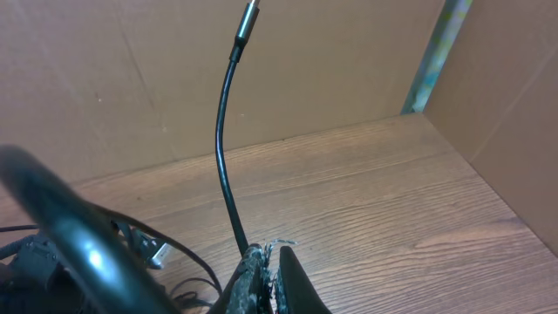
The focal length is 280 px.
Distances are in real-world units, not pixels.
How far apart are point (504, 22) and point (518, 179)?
0.328 metres

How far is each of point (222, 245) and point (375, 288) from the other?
315 mm

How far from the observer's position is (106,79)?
56.7 centimetres

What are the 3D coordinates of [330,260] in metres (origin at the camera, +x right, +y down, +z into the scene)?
(0.110, 0.211, 0.569)

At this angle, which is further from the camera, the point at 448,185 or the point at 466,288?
the point at 448,185

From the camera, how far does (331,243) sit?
0.591 m

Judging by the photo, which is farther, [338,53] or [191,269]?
[338,53]

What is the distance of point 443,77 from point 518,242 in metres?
0.426

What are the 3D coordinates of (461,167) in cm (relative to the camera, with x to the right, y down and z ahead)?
(46.8, 2.9, 70.9)

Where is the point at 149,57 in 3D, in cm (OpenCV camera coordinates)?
(-25.1, -19.5, 55.7)

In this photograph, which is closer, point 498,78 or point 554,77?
point 554,77

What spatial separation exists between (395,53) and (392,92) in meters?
0.122

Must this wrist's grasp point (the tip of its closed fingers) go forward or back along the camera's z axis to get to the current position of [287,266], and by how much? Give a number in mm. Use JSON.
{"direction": "back", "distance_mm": 18}

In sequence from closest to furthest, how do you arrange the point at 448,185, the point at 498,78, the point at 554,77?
the point at 554,77, the point at 498,78, the point at 448,185

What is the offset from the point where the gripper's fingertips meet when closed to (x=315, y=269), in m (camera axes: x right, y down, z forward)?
(0.077, 0.191, 0.462)

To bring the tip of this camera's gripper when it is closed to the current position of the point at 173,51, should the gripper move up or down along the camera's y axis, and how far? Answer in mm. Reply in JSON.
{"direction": "up", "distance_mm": 241}

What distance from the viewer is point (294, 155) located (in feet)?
2.494

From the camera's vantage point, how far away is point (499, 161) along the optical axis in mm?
637

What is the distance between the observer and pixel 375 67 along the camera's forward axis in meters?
0.711

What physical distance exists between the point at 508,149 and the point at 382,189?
0.277m

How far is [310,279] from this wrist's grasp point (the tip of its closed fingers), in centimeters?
50.0

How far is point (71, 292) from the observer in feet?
0.943

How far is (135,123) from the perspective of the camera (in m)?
0.653

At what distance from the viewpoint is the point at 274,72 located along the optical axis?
25.62 inches

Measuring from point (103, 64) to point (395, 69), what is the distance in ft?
2.208

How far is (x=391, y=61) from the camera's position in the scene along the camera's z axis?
709 millimetres

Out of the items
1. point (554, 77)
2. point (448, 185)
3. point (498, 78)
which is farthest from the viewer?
point (448, 185)
